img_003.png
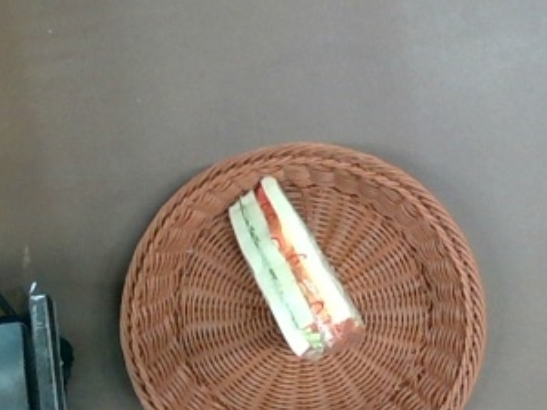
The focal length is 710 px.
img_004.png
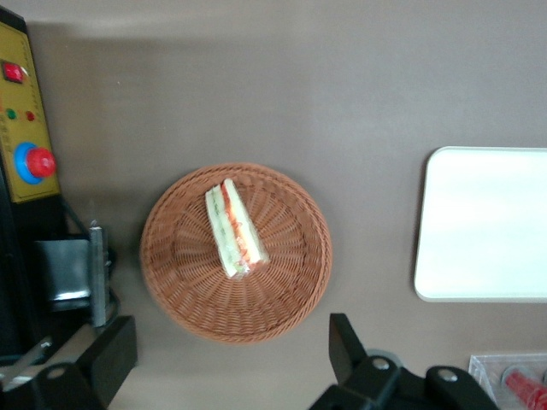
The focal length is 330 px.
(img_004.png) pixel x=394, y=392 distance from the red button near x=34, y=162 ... 52.1 cm
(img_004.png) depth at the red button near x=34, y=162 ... 45.0 cm
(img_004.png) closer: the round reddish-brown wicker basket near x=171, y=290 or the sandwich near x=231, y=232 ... the sandwich
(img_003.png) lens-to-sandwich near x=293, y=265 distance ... 51.8 cm
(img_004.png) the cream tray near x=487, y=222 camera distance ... 56.6 cm
